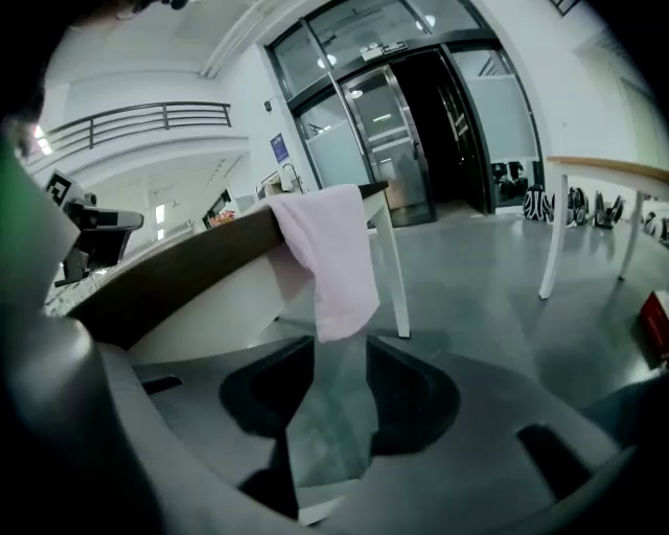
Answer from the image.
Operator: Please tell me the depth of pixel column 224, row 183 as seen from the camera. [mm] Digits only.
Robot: 3378
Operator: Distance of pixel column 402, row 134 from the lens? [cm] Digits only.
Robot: 171.5
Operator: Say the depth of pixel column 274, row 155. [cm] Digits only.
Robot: 237.5
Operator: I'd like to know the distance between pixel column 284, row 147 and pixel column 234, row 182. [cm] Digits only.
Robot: 180.6
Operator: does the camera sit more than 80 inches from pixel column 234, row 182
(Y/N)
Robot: Y
